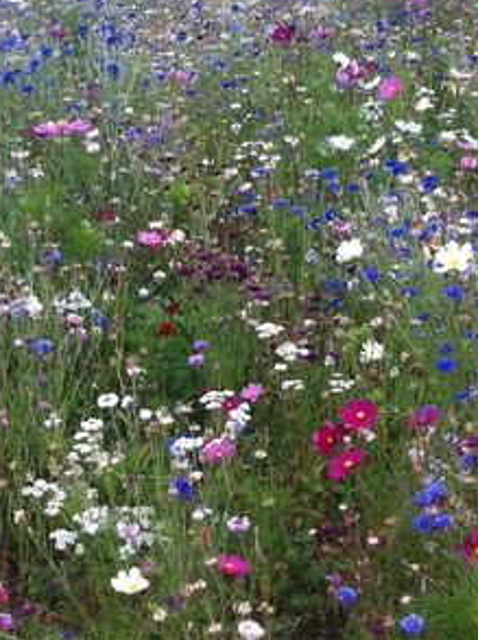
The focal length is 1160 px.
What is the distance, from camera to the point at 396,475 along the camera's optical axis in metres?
2.89

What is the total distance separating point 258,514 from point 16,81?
3322 millimetres

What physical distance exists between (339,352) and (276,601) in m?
0.95

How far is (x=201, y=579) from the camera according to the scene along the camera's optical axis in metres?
2.53

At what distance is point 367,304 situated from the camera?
3.71 metres

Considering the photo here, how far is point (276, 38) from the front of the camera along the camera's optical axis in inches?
215

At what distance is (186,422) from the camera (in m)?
3.19

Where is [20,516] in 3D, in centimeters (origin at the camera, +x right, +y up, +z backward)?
(-50, -45, -268)

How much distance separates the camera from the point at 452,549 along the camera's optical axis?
2483 millimetres

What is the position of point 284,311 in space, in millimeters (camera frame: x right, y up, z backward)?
(147, 27, -3712)

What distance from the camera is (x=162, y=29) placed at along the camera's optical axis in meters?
6.35

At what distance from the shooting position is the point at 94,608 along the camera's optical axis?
274 centimetres

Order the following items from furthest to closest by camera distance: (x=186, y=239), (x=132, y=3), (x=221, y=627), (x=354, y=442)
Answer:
(x=132, y=3), (x=186, y=239), (x=354, y=442), (x=221, y=627)

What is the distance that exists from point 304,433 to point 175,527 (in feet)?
2.54

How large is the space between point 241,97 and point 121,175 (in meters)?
1.06

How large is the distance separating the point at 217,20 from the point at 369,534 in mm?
4278

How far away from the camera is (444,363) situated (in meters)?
2.81

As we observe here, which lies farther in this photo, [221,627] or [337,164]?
[337,164]

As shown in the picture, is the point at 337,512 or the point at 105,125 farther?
the point at 105,125

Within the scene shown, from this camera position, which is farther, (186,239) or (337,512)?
(186,239)

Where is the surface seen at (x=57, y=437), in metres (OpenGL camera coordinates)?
(-0.47, -0.31, -3.03)

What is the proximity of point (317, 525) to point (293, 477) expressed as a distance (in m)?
0.17

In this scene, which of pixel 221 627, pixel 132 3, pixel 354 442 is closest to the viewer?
pixel 221 627
